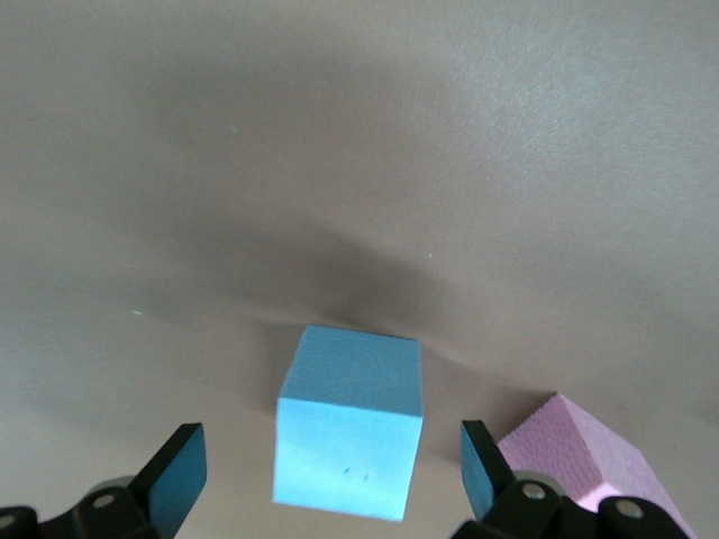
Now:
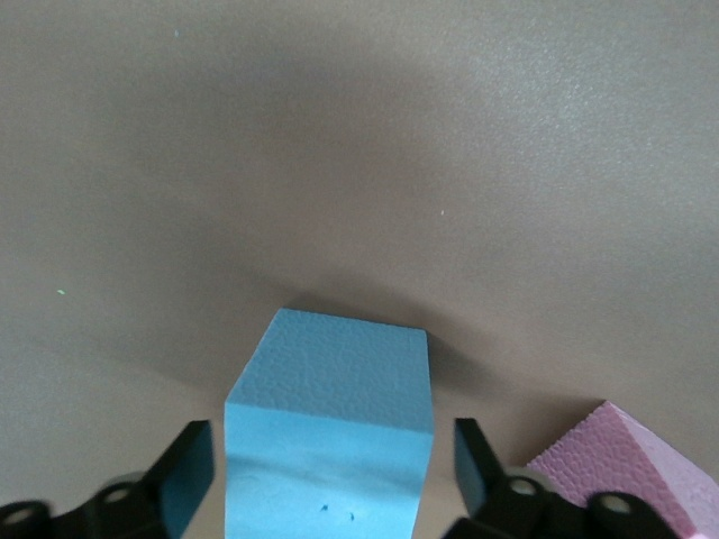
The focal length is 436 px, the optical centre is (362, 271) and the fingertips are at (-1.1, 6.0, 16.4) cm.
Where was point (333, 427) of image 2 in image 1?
[353, 414]
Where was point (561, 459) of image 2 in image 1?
[523, 438]
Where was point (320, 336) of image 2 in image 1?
[340, 347]
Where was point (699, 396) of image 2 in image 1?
[625, 388]
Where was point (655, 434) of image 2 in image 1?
[593, 416]
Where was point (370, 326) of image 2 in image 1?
[376, 338]
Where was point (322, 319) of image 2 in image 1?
[341, 333]
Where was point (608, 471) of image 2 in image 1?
[554, 445]
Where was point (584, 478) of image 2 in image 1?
[538, 451]
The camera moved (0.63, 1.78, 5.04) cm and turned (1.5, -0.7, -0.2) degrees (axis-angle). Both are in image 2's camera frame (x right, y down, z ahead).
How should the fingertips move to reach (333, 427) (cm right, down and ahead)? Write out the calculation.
Same point in image 1: (353, 414)
Lens distortion: small
With the camera's turn undone = (353, 414) rotated by (-1.5, 0.7, 0.2) degrees = (358, 427)
Disparity in x = 358 − 333 = 25 px
Pixels from centre = 358 − 362 = -4 px
Depth = (focal length × move right − pixels from centre × move ahead) / disparity = (436 × 0.63 − (-4) × 5.04) / 25 = (274.68 − (-20.16)) / 25 = 294.84 / 25 = 11.8 cm
Right of the camera = (x − centre x) × depth / focal length = (333 − 362) × 11.8 / 436 = -0.8 cm
Down from the camera = (y − centre y) × depth / focal length = (427 − 271) × 11.8 / 436 = 4.2 cm
From the fingertips = (right, down, depth) − fingertips = (-0.8, 4.2, 11.8) − (-1.1, 6.0, 16.4) = (0.3, -1.8, -4.6) cm
Between the fingers? no
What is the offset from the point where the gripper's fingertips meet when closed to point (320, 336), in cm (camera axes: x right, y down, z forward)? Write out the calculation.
Same point in image 1: (340, 347)
Lens distortion: small
With the camera's turn undone = (340, 347) rotated by (-1.5, 0.7, 0.2) degrees = (345, 359)
Disparity in x = 345 − 320 = 25 px
Pixels from centre = 345 − 362 = -17 px
Depth = (focal length × move right − pixels from centre × move ahead) / disparity = (436 × 0.63 − (-17) × 5.04) / 25 = (274.68 − (-85.68)) / 25 = 360.36 / 25 = 14.4 cm
Right of the camera = (x − centre x) × depth / focal length = (320 − 362) × 14.4 / 436 = -1.4 cm
Down from the camera = (y − centre y) × depth / focal length = (336 − 271) × 14.4 / 436 = 2.1 cm
From the fingertips = (right, down, depth) − fingertips = (-1.4, 2.1, 14.4) − (-1.1, 6.0, 16.4) = (-0.3, -3.9, -2.0) cm
Between the fingers? no
